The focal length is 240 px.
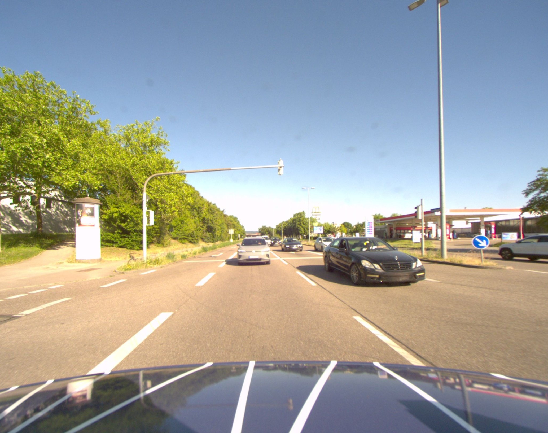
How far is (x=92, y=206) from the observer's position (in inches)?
575

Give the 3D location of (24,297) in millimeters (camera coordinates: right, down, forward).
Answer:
(-7869, 2533, 6673)

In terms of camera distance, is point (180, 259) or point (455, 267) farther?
point (180, 259)

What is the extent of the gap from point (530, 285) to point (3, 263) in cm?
2444

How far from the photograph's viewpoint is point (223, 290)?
751 centimetres

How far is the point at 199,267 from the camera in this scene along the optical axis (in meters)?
13.5

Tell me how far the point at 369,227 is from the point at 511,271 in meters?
49.7

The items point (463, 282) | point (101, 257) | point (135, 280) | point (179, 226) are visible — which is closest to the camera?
point (463, 282)

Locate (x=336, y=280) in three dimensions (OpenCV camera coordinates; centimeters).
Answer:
(226, 238, 900)

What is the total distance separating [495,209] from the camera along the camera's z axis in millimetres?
50406

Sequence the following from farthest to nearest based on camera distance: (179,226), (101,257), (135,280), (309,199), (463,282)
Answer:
(309,199) > (179,226) > (101,257) > (135,280) > (463,282)

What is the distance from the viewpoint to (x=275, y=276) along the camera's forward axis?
10.0 m

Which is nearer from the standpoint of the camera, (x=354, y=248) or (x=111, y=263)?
(x=354, y=248)

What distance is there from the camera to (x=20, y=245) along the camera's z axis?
18.3m

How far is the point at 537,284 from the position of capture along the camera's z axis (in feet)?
26.4

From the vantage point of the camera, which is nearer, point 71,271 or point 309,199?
point 71,271

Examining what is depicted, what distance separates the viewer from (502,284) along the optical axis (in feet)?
26.4

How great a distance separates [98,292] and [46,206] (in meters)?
44.4

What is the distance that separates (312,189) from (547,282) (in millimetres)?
37272

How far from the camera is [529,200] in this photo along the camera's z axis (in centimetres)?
2558

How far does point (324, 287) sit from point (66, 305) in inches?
294

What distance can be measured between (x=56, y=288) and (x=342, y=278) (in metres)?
10.3

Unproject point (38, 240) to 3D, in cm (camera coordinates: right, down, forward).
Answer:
(-2406, 237, 2233)
